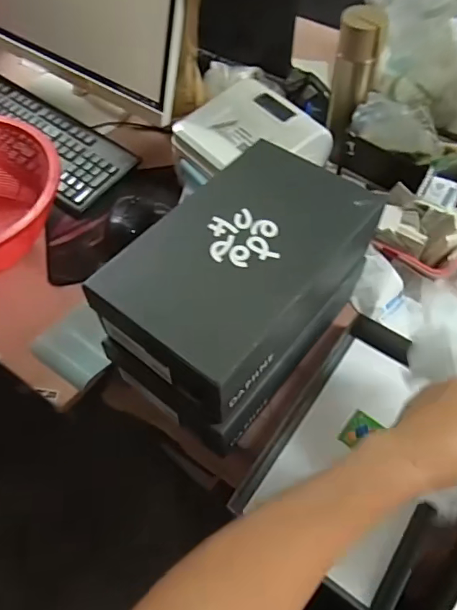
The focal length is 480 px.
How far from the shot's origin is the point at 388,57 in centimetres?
74.4

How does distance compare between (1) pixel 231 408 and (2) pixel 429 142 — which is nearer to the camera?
(1) pixel 231 408

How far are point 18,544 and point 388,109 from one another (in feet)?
4.105

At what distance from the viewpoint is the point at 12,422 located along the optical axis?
1.237m

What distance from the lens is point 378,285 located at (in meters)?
0.684

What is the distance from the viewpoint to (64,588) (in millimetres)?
1131

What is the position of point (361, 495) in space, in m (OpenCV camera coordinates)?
(0.091, 0.130, 0.326)

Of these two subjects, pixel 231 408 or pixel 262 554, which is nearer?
pixel 262 554

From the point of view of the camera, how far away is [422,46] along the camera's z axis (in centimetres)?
73.4

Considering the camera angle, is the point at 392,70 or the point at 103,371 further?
the point at 392,70

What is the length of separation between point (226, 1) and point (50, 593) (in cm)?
132.2

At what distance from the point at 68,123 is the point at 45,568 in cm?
101.8

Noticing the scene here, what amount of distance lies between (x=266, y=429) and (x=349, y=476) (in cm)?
26.3

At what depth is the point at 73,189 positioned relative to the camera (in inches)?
30.51

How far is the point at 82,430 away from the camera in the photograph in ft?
4.102

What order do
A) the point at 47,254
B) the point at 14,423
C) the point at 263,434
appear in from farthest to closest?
the point at 14,423
the point at 47,254
the point at 263,434

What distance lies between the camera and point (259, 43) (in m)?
0.844

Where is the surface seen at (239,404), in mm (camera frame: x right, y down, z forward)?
(11, 102, 489)

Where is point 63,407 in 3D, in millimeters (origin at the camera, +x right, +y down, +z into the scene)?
(-209, 129, 605)

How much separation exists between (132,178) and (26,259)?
0.775 feet

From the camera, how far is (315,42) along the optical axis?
916 millimetres

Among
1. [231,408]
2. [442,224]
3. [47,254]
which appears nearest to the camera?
[231,408]

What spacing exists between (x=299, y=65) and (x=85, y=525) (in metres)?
1.153
